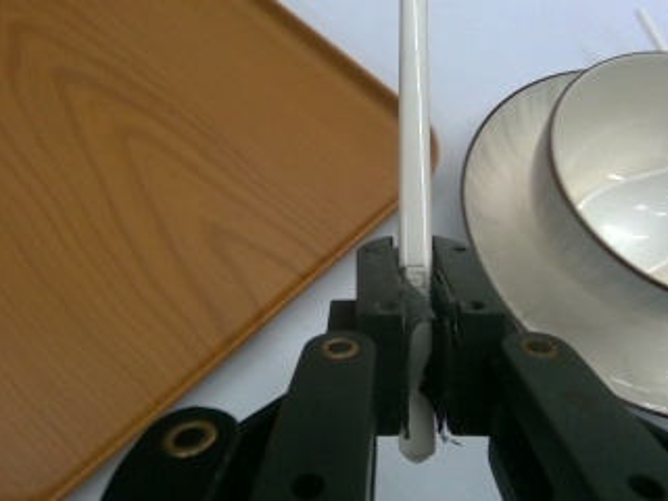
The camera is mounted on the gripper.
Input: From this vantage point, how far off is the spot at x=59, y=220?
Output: 235 mm.
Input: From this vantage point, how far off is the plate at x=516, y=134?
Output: 234 mm.
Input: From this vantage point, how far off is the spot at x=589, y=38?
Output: 288 mm.
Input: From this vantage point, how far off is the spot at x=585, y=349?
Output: 191 mm.
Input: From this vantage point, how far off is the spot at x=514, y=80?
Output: 274 mm.
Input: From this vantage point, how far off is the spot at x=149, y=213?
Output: 235 mm.
